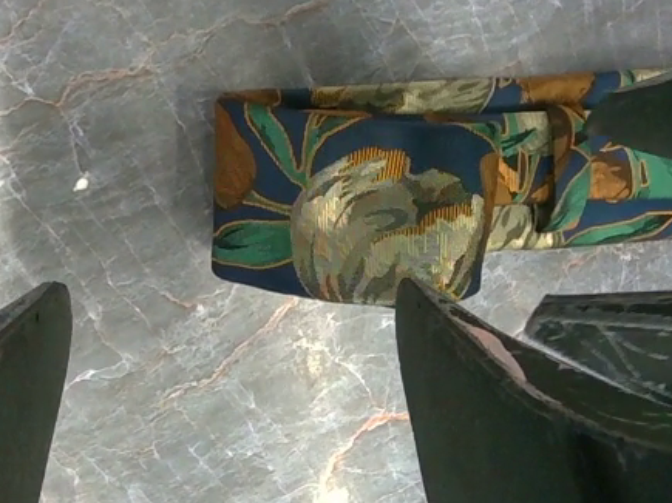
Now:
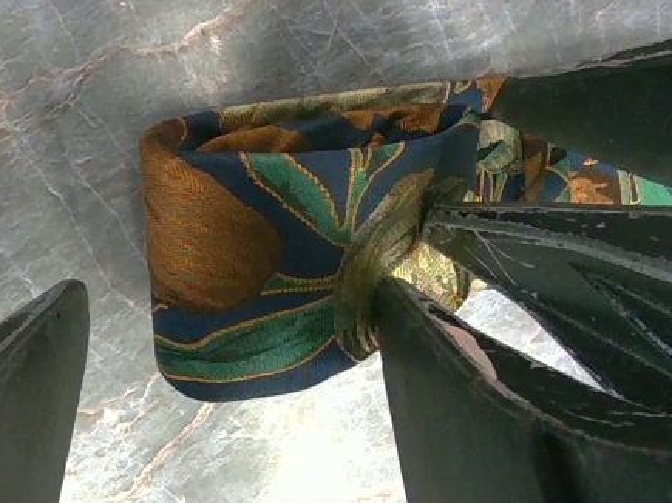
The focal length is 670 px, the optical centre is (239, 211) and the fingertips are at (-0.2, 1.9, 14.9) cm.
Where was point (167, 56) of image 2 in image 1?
[271, 27]
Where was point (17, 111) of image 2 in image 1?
[160, 58]
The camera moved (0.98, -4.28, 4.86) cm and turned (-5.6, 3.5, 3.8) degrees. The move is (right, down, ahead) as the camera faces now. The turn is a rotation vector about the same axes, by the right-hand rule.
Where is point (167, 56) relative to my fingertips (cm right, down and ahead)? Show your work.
Match in image 1: (271, 27)
Lens distortion: small
With the camera's turn undone = (271, 27) rotated by (5.6, -3.5, -3.8) degrees = (216, -46)
Disparity in y = -46 − 56 = -102 px
Pixels from centre = -46 − 211 = -257 px
Depth = (focal length × move down − pixels from centre × move ahead) / disparity = (670 × (-4.28) − (-257) × 4.86) / (-102) = (-2867.6 − (-1249.02)) / (-102) = -1618.58 / (-102) = 15.9 cm
Right of the camera = (x − centre x) × depth / focal length = (167 − 239) × 15.9 / 670 = -1.7 cm
Down from the camera = (y − centre y) × depth / focal length = (56 − 211) × 15.9 / 670 = -3.7 cm
From the fingertips = (right, down, depth) − fingertips = (-1.7, -3.7, 15.9) − (-0.2, 1.9, 14.9) = (-1.5, -5.6, 1.0) cm
Between the fingers? no
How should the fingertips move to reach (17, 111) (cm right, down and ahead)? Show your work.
Match in image 1: (160, 58)
Lens distortion: small
With the camera's turn undone = (160, 58) rotated by (5.6, -3.5, -3.8) degrees = (103, -7)
Disparity in y = -7 − 111 = -118 px
Pixels from centre = -7 − 211 = -218 px
Depth = (focal length × move down − pixels from centre × move ahead) / disparity = (670 × (-4.28) − (-218) × 4.86) / (-118) = (-2867.6 − (-1059.48)) / (-118) = -1808.12 / (-118) = 15.3 cm
Right of the camera = (x − centre x) × depth / focal length = (17 − 239) × 15.3 / 670 = -5.1 cm
Down from the camera = (y − centre y) × depth / focal length = (111 − 211) × 15.3 / 670 = -2.3 cm
From the fingertips = (right, down, depth) − fingertips = (-5.1, -2.3, 15.3) − (-0.2, 1.9, 14.9) = (-4.9, -4.2, 0.4) cm
Between the fingers? no
